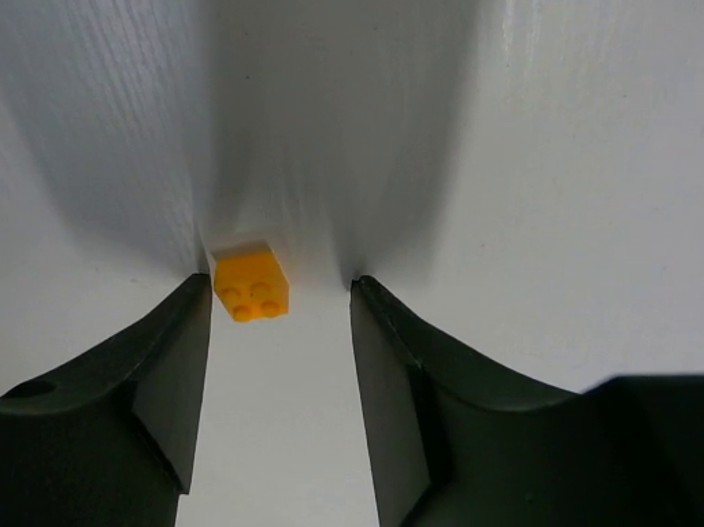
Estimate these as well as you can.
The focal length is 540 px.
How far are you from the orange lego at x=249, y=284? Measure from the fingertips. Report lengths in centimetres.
approx 1.2 cm
